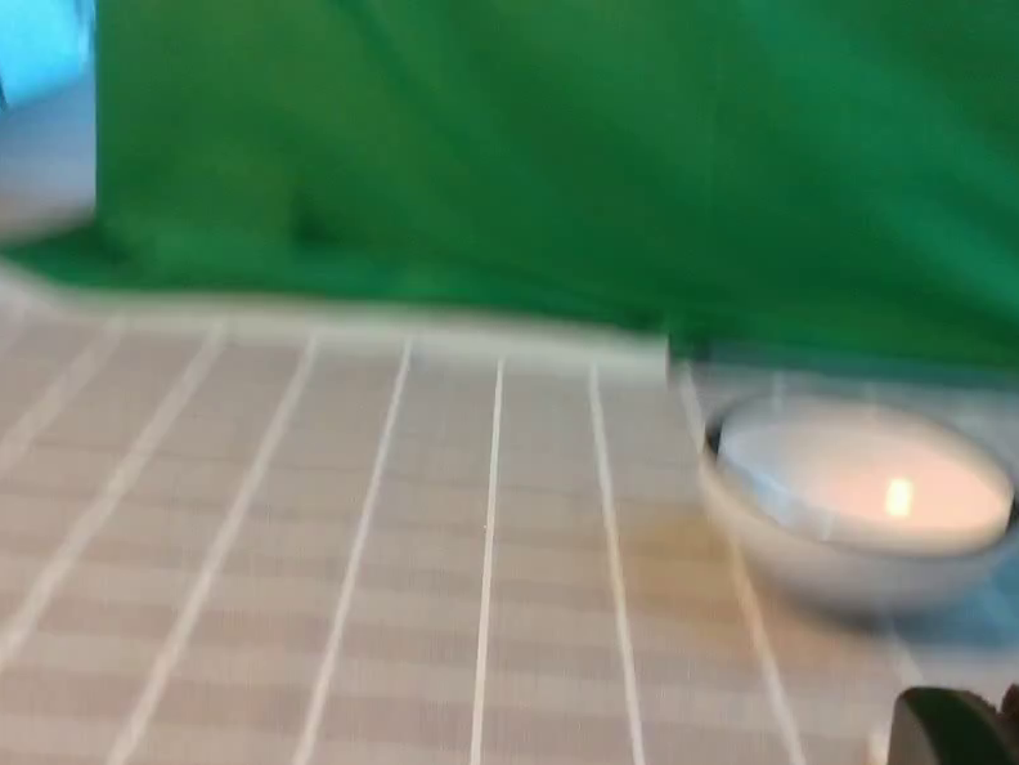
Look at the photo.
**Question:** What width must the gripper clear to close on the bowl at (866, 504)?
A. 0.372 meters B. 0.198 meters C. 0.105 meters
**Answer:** C. 0.105 meters

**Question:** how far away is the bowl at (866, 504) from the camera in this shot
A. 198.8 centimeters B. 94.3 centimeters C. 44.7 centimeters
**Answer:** C. 44.7 centimeters

